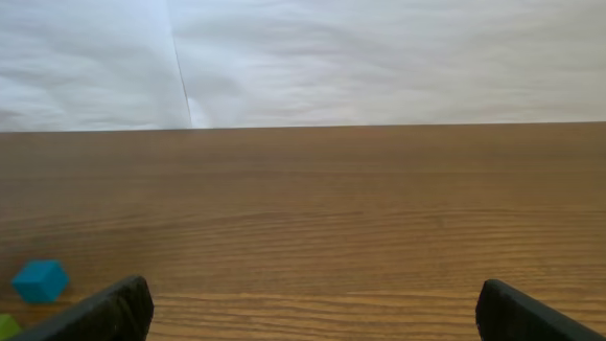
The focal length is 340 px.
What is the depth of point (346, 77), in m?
0.58
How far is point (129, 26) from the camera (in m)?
0.54
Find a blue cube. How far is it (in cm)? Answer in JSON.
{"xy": [40, 280], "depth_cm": 30.0}
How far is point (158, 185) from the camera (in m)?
0.47
